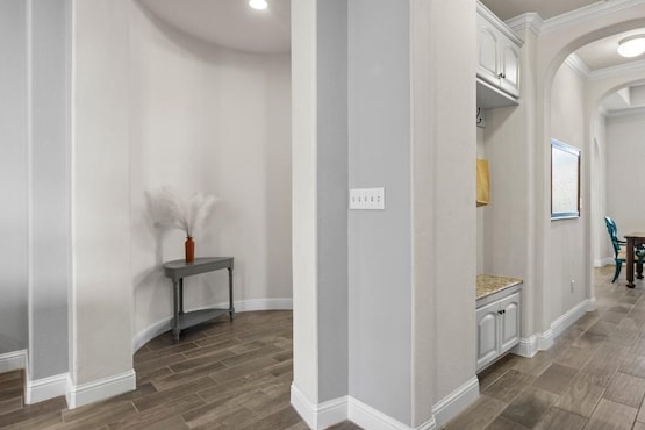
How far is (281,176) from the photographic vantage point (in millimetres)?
4433

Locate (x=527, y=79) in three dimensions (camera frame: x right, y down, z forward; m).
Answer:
(1.72, -1.14, 3.08)

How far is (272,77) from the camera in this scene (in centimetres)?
436

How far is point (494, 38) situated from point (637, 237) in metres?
4.42

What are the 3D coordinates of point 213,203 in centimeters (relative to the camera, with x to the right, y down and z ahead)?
(-116, -12, 403)

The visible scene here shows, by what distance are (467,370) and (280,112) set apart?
3.33 meters

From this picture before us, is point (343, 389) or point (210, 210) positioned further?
point (210, 210)

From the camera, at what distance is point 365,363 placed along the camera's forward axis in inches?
79.3

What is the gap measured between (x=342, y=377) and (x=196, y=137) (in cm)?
288

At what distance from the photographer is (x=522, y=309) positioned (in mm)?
3041

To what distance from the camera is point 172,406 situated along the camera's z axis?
2.26 m

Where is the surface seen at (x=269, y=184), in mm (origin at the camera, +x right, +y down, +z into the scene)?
(-621, -361, 4412)

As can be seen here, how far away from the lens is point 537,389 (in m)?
2.41

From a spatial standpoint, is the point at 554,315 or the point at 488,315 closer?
the point at 488,315

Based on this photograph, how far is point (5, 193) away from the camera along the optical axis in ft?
9.07

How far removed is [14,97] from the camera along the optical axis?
9.22 feet

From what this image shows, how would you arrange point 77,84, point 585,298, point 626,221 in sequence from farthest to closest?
point 626,221 → point 585,298 → point 77,84

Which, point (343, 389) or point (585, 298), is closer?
point (343, 389)

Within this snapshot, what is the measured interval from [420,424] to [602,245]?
7.91 metres

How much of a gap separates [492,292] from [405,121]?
153cm

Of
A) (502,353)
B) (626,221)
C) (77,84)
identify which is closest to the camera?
(77,84)

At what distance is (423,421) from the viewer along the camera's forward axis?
1828 millimetres

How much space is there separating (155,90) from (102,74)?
3.97ft
